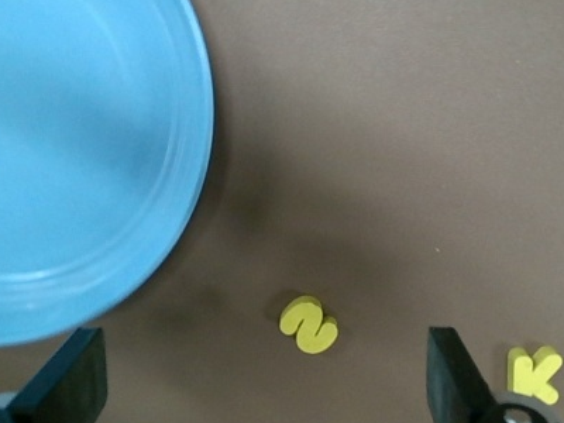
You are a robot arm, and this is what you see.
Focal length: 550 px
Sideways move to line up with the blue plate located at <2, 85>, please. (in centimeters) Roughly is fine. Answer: left by 12 cm
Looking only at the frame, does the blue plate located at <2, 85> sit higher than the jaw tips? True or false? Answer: true
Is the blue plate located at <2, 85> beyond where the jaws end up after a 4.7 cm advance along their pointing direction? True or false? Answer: true
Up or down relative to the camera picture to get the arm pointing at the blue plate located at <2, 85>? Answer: up
